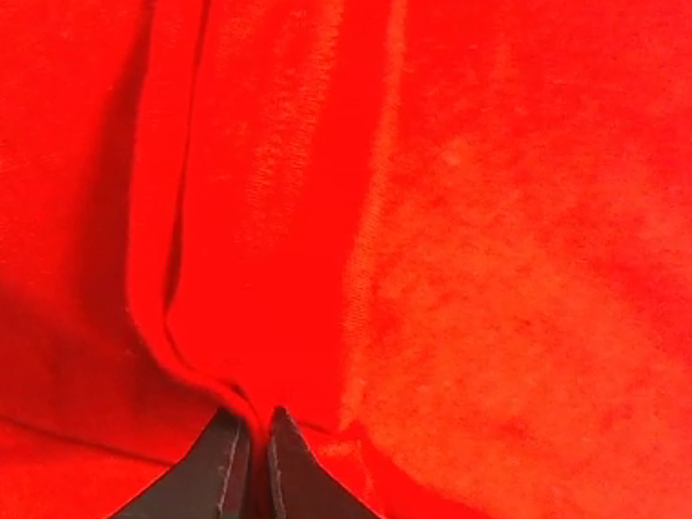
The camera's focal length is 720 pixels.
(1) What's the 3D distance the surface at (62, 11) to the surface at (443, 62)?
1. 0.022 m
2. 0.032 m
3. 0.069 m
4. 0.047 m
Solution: 3
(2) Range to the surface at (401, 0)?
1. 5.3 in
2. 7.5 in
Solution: 1
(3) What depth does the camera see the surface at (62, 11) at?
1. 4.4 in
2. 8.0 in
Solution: 1
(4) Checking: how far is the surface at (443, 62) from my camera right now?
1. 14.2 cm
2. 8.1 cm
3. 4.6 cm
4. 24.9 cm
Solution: 1
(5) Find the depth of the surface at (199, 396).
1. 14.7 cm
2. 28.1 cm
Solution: 1
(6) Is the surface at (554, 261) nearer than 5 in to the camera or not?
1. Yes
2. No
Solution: 2
